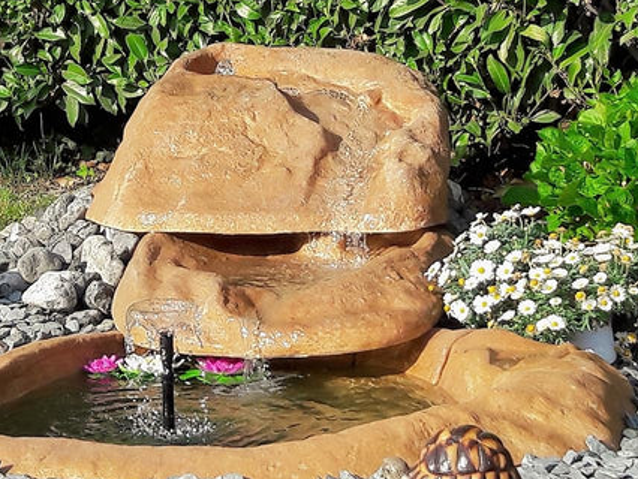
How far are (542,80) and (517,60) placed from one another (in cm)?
18

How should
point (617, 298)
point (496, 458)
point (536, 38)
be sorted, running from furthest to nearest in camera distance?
point (536, 38), point (617, 298), point (496, 458)

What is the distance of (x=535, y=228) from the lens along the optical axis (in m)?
6.18

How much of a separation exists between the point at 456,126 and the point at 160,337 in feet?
10.1

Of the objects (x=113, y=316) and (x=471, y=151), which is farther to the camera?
(x=471, y=151)

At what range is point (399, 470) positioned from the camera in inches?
166

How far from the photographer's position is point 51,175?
364 inches

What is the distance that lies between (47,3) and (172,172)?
319cm

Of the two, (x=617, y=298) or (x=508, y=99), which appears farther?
(x=508, y=99)

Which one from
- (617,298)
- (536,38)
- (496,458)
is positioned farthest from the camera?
(536,38)

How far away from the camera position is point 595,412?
4.69 metres

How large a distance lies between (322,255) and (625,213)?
140 cm

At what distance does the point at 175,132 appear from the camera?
19.9 ft

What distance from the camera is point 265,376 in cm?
565

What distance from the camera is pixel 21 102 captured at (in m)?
8.94

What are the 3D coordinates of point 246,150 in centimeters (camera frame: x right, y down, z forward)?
(-32, -40, 602)

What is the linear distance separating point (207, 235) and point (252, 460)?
2.12 m

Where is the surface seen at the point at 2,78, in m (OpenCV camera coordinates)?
(-2.17, -1.11, 9.21)

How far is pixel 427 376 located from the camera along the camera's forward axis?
18.2ft

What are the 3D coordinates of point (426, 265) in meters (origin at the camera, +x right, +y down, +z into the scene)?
(0.46, 0.11, 5.81)

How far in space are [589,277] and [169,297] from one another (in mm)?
1715

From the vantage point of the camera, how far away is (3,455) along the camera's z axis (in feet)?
14.4

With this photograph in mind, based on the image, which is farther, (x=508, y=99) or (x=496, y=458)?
(x=508, y=99)
